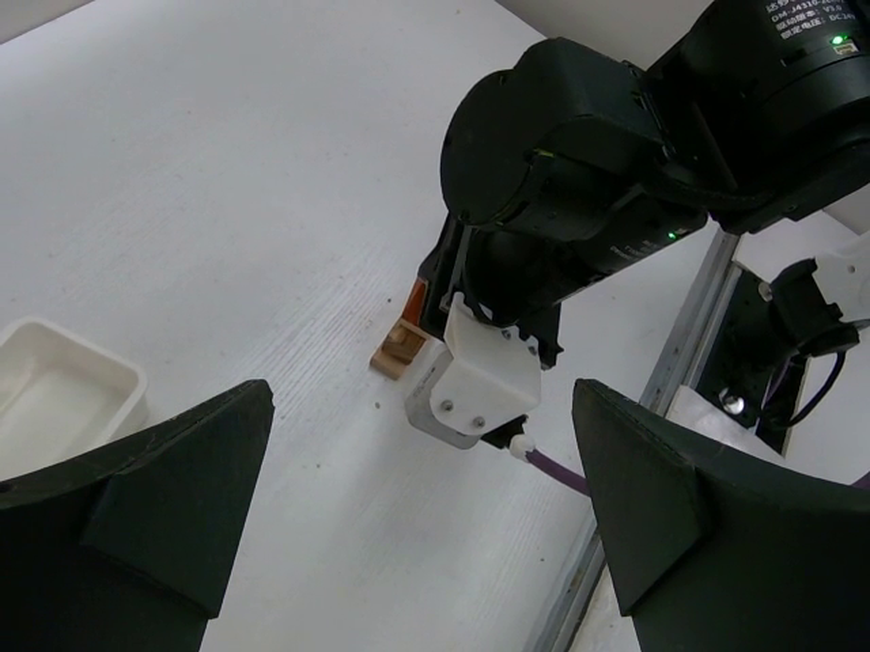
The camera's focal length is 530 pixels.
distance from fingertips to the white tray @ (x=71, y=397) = 0.366 m
